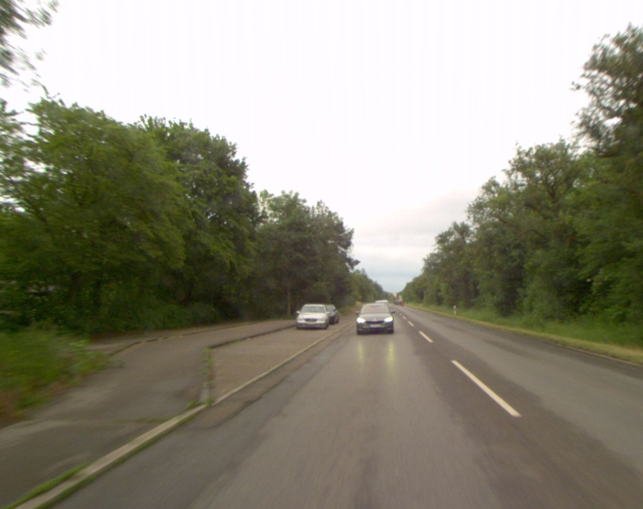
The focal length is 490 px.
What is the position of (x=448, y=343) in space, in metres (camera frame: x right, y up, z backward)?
(4.89, -3.37, -17.95)

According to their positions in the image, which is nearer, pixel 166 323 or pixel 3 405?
pixel 3 405

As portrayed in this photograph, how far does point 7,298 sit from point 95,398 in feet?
56.8

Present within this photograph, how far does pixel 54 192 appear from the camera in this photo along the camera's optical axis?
22761 millimetres

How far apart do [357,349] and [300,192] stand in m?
35.0

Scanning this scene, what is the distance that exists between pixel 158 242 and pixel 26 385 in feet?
64.1

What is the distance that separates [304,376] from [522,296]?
24996 mm

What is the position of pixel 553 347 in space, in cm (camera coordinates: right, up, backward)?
(821, -325, -1617)

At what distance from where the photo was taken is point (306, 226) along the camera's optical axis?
47134 mm

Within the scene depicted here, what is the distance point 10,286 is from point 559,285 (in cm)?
2683

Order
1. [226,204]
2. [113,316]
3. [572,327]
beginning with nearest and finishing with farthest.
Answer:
[572,327], [113,316], [226,204]

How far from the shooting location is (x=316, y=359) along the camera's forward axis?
14580mm

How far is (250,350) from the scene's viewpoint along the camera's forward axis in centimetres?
1686

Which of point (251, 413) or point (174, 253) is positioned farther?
point (174, 253)

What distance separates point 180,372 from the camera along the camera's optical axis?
11.2 meters

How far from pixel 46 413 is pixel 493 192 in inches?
1275

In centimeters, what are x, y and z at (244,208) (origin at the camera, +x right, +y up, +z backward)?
(-590, 355, -4194)

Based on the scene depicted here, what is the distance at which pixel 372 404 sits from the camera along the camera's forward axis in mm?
7723

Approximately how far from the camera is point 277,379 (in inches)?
437

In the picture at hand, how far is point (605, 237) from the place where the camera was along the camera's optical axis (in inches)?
689

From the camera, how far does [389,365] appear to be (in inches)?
488

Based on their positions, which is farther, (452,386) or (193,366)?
(193,366)

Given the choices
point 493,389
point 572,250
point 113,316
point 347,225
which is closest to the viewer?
point 493,389
